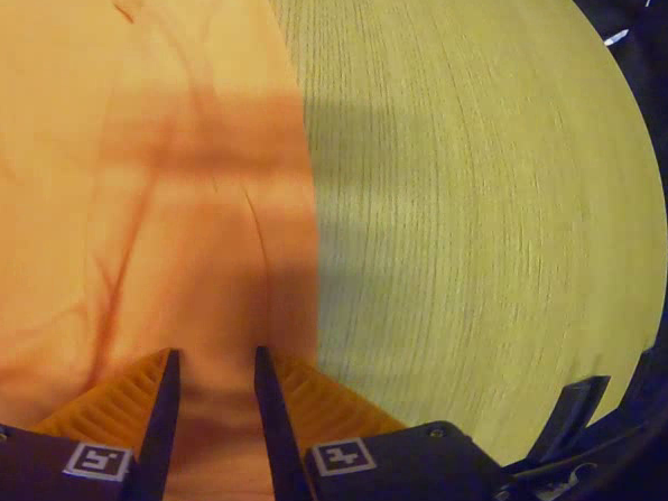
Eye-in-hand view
What is the Euclidean distance between the shirt at column 67, row 161 and the desk at column 482, row 173, in m? Leave out the unit. -> 0.214
What's the depth to the shirt at column 67, row 161, in m? Leave out the unit. -> 0.120
depth of point column 25, row 239
In m, please. Leave out the unit. -> 0.110
How far from the camera would you say the desk at column 482, row 173 is, in m? Leave out the unit. -> 0.190
Tell me the distance between the camera and point column 339, row 309. In m, please. Leave out the unit. -> 0.155
